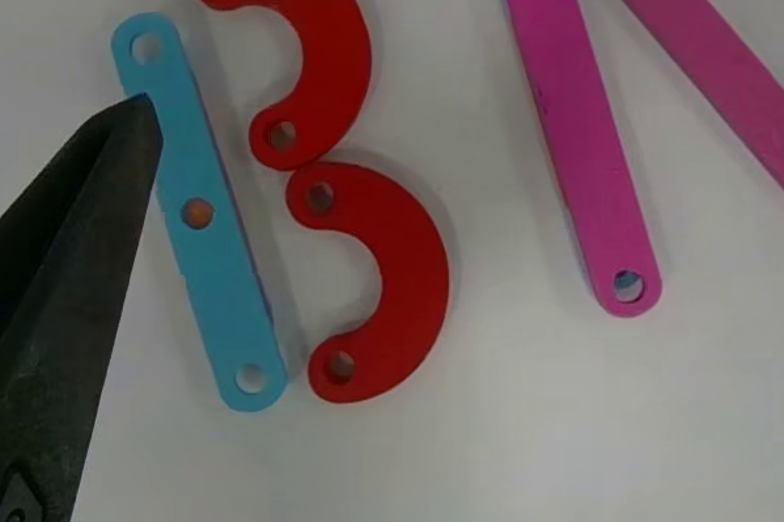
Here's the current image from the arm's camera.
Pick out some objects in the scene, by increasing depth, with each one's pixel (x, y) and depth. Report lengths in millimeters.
- blue strip with holes: [193, 191], 246 mm
- red curved piece: [363, 363], 250 mm

